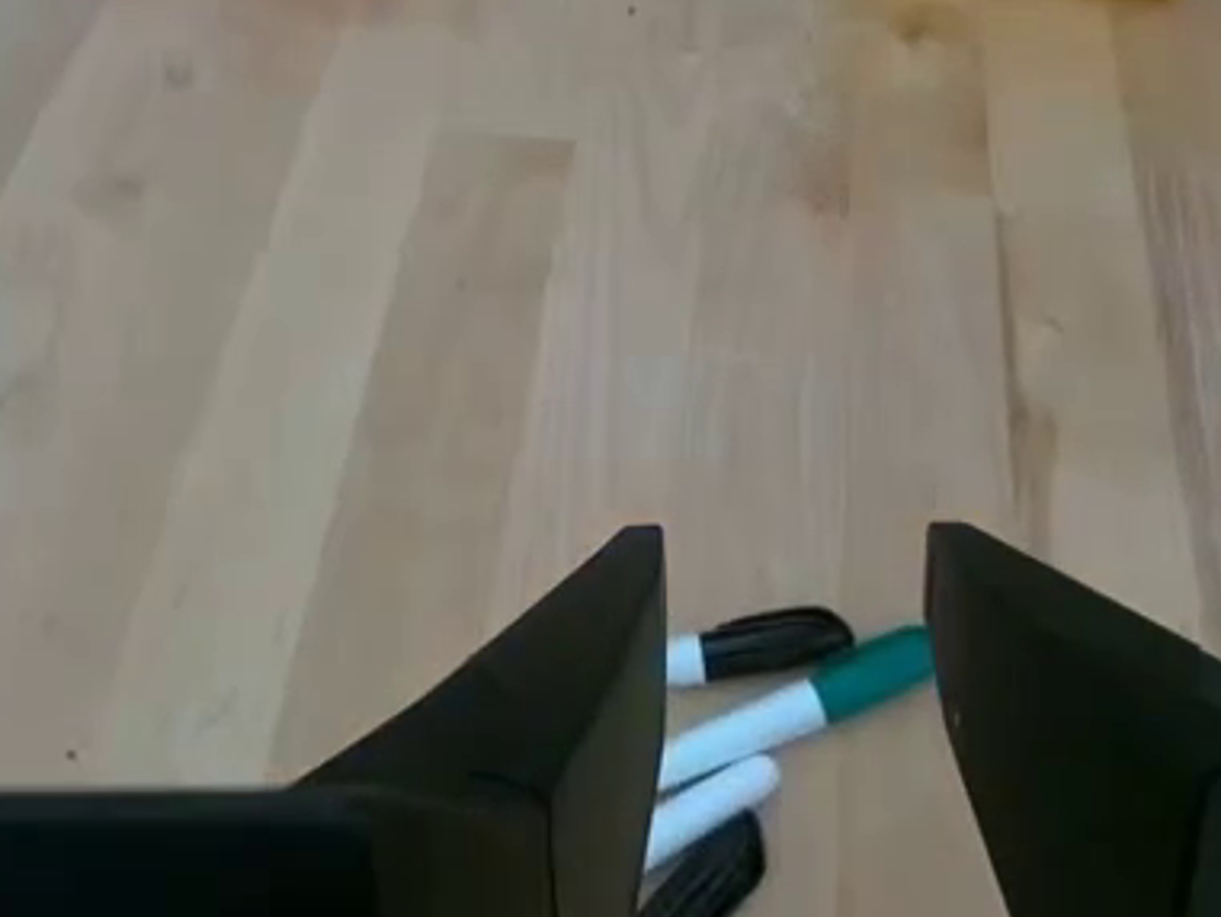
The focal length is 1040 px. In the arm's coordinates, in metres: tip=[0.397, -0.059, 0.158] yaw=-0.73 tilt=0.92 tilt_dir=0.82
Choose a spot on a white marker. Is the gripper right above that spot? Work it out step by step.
White marker: at (738, 787)
Spot straight below the gripper: (714, 819)
Offset right in the picture ≈ 0.005 m
Offset up in the picture ≈ 0.007 m
Picture right, in the arm's axes = (cos(yaw), sin(yaw)) = (cos(-0.73), sin(-0.73)) = (0.745, -0.667)
Picture up, in the arm's axes = (-sin(yaw), cos(yaw)) = (0.667, 0.745)
Move = offset right × picture right + offset up × picture up = 0.005 × (0.745, -0.667) + 0.007 × (0.667, 0.745) = (0.008, 0.002) m
Target = tip + move = (0.397, -0.059) + (0.008, 0.002) = (0.405, -0.057) m
Length of the move = √(0.008² + 0.002²) = 0.008 m
Lined up (within 0.02 m)? 0.008 < 0.02, so yes
